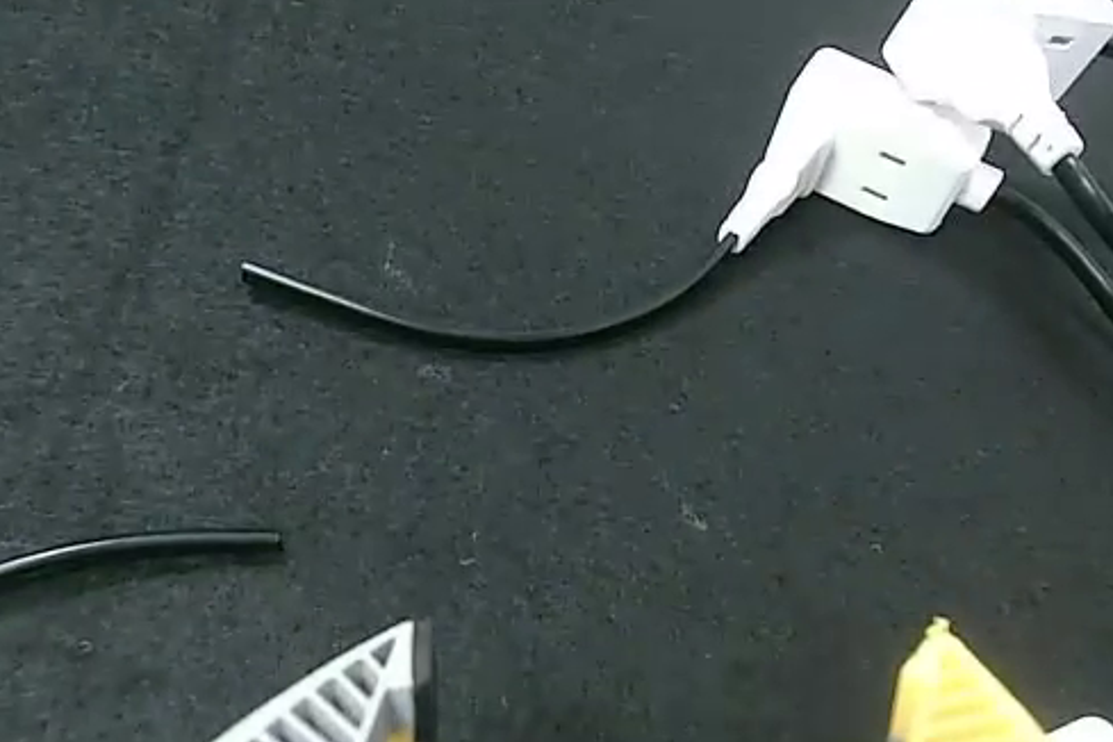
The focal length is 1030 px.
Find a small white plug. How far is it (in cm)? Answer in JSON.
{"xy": [856, 142], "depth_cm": 25.5}
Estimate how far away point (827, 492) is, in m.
0.212
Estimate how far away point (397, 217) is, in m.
0.236
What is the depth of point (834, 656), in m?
0.193
